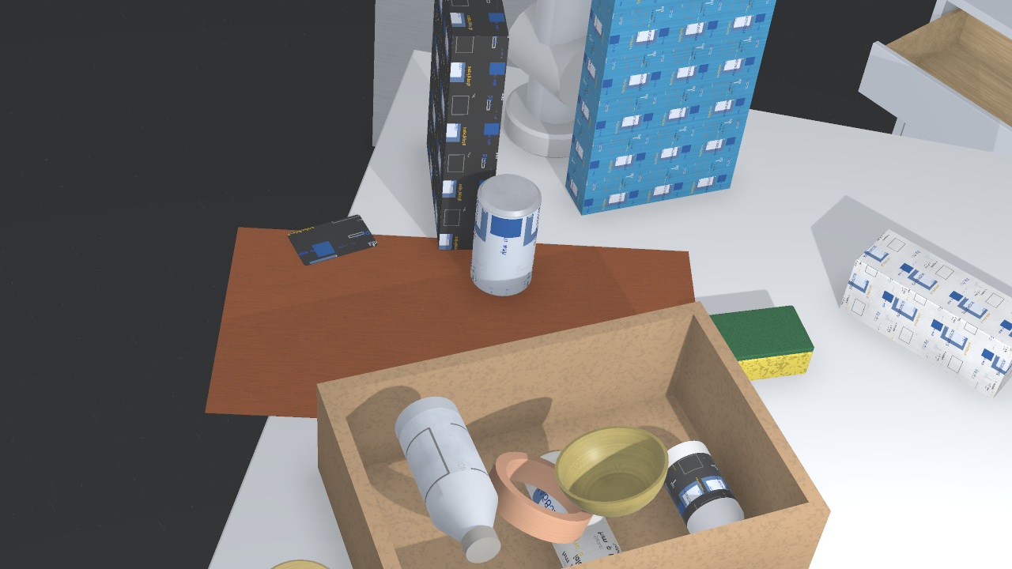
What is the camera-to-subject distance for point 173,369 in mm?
2603

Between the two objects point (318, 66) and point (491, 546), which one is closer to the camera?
point (491, 546)

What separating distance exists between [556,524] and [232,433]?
4.481 ft

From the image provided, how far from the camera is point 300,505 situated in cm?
137.2

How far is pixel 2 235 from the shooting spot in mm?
2804

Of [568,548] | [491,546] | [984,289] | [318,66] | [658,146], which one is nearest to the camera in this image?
[491,546]

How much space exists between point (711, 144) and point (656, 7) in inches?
8.82

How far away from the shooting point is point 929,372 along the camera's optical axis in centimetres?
155.6

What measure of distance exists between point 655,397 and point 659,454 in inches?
8.33

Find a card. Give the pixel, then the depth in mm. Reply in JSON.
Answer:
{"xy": [332, 239], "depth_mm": 1624}

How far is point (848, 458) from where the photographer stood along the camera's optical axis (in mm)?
1464

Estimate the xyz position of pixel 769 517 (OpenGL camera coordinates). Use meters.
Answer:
(0.223, -0.197, -1.255)

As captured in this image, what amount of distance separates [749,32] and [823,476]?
476 millimetres

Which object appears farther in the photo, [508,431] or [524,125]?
[524,125]

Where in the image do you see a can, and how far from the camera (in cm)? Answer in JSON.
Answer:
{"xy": [505, 234], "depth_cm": 151.6}

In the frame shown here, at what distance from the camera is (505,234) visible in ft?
4.973

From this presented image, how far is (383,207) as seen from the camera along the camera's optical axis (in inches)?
65.77

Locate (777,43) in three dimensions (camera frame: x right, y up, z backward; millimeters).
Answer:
(632, 560, -3454)

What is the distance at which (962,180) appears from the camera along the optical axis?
5.862 feet
